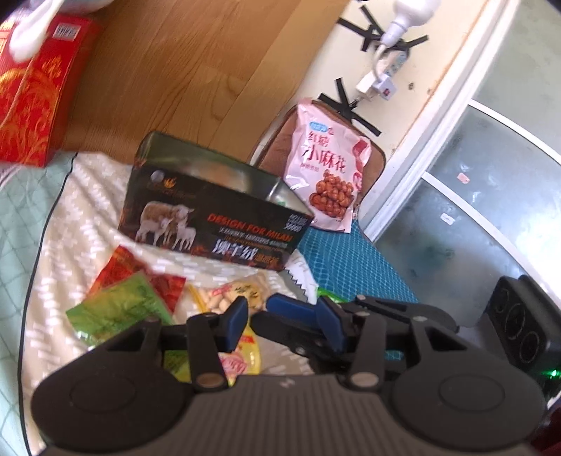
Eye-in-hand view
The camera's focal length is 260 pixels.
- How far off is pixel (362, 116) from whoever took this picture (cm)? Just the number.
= 54.7
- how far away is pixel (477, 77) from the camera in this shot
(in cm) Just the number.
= 48.9
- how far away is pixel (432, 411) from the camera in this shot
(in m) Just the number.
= 0.043
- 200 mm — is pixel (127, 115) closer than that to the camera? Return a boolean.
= false
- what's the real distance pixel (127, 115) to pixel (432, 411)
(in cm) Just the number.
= 45.8
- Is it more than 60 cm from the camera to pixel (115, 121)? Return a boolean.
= false
